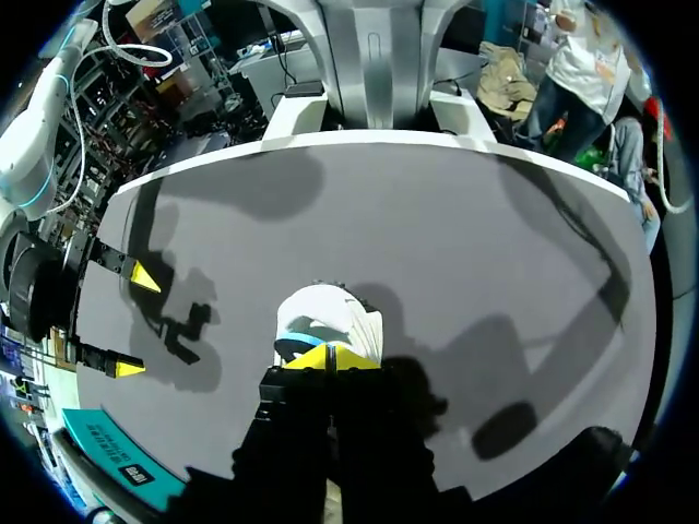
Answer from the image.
Is it pixel (165, 145) or pixel (223, 365) that's closer to the camera?
=> Pixel (223, 365) is the nearer one.
Compute the depth of pixel (452, 138) in camera coordinates. Give it in cm.
=> 32.8 centimetres or so.
Depth to pixel (356, 241), please. Give it in cm.
=> Around 27.9 centimetres.
For this image, determine the depth of pixel (368, 261). Give it in cm.
=> Maybe 26.8 centimetres.
